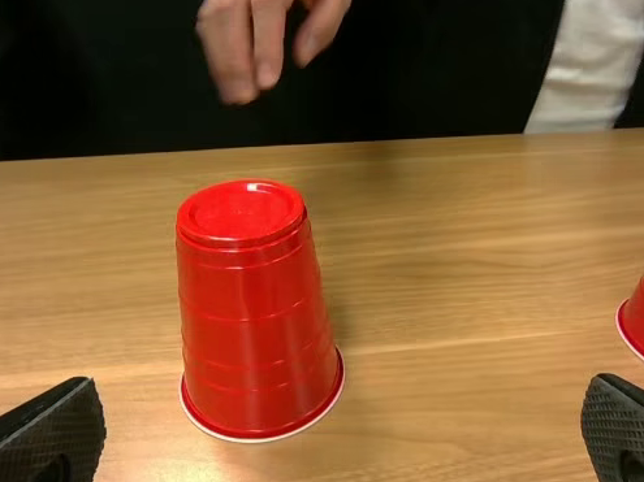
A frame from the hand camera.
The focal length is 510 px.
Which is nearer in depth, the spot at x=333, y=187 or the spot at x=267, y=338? spot at x=267, y=338
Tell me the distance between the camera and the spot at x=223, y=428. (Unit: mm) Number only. 271
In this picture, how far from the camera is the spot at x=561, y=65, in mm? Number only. 612
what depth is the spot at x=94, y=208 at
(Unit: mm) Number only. 492
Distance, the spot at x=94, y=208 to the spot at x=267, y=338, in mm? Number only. 322
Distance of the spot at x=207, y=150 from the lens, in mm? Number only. 610
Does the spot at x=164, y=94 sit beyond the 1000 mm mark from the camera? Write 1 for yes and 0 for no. 0
